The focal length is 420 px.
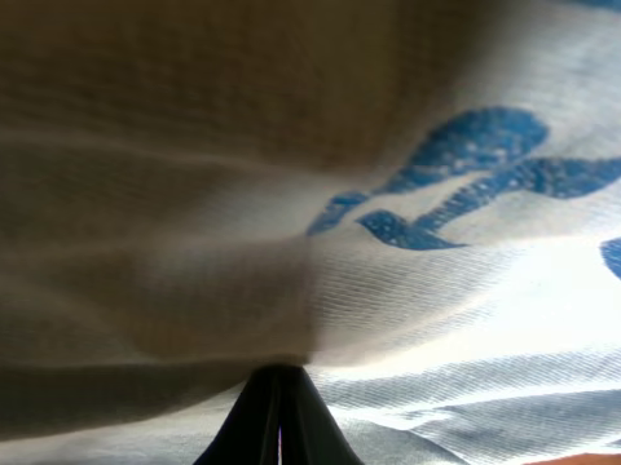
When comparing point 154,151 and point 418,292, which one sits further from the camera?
point 418,292

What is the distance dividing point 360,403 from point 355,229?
6.0cm

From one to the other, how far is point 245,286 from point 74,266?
2.7 cm

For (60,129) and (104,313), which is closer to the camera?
(60,129)

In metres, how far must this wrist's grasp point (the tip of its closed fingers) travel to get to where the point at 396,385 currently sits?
0.03

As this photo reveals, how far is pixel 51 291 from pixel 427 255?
0.06 m

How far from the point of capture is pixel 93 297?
0.07 m

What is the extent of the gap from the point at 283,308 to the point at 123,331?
3.0 centimetres

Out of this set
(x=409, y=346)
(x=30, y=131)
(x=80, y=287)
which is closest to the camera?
(x=30, y=131)

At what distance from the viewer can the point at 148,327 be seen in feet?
0.25

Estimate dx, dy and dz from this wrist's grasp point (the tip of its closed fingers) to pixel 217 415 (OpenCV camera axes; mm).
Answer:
(-15, 10, 4)

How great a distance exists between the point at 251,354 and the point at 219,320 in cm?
1.3

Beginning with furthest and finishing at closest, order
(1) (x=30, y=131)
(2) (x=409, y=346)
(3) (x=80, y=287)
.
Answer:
(2) (x=409, y=346)
(3) (x=80, y=287)
(1) (x=30, y=131)

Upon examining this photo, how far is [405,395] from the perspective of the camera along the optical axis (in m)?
0.11

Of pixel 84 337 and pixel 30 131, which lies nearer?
pixel 30 131

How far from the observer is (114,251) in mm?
61

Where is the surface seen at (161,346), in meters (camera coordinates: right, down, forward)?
(-0.029, 0.022, 0.079)

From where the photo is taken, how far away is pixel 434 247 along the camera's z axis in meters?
0.07

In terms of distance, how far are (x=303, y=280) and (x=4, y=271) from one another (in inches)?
1.83

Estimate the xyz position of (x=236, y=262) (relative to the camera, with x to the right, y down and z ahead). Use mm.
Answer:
(-12, 5, 68)

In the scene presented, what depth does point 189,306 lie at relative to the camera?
0.07 metres

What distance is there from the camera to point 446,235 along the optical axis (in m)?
0.07

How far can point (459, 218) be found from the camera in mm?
66

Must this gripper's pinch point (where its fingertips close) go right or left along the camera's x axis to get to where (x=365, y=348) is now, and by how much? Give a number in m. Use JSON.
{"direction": "right", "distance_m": 0.018}

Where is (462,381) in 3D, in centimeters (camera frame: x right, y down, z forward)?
(3.8, 3.7, 10.7)

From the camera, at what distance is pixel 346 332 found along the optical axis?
0.08m
